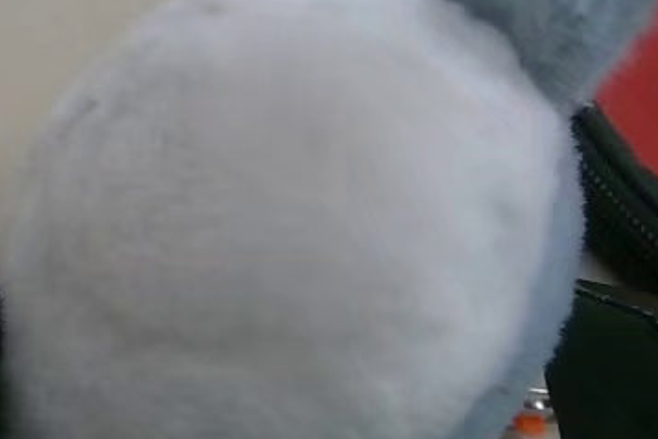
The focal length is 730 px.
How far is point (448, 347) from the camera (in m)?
0.07
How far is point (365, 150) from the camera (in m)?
0.07
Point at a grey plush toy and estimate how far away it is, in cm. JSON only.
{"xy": [282, 268], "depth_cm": 6.9}
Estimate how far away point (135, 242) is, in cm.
7.3
